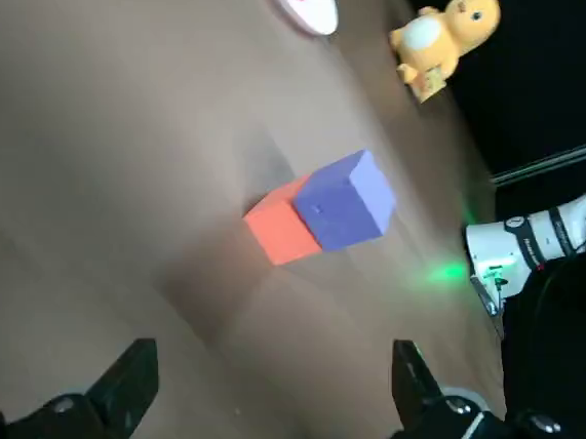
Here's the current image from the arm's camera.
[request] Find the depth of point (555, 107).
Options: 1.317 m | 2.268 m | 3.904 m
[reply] 1.317 m
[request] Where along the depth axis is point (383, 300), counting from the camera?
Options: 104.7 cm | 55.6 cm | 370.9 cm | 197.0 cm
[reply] 55.6 cm
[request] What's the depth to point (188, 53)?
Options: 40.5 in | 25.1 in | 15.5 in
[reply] 15.5 in
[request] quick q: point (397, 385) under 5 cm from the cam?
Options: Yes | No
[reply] No
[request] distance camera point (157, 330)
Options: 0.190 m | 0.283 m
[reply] 0.283 m
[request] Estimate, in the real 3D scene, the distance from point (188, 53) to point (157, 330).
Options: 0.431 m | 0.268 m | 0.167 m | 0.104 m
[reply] 0.268 m
